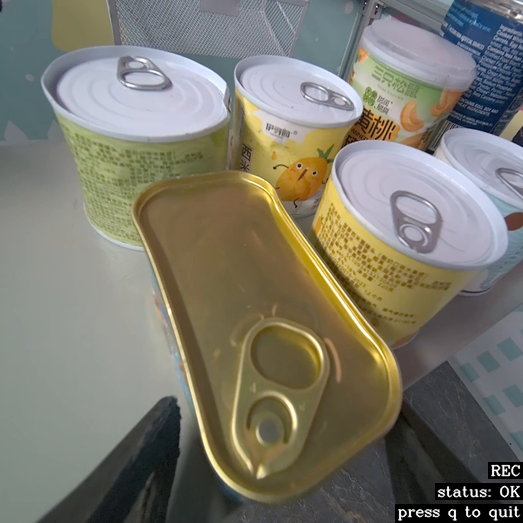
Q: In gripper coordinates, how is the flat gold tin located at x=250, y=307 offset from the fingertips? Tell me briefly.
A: Roughly 8 millimeters left, 34 millimeters up and 9 millimeters forward.
